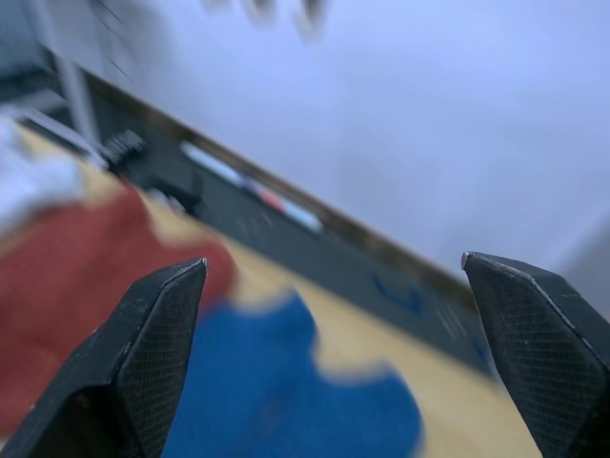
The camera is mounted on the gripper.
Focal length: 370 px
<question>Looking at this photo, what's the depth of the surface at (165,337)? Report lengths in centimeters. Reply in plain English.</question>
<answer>Around 7.4 cm.</answer>
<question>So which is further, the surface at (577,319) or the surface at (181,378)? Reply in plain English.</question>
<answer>That would be the surface at (181,378).</answer>
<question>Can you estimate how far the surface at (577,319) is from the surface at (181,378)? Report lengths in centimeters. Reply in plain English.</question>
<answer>Roughly 8.1 cm in a straight line.</answer>
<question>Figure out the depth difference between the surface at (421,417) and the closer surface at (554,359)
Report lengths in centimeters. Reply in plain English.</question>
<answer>Close to 19.0 cm.</answer>
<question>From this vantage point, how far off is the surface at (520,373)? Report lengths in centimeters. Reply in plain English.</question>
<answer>7.8 cm, roughly.</answer>
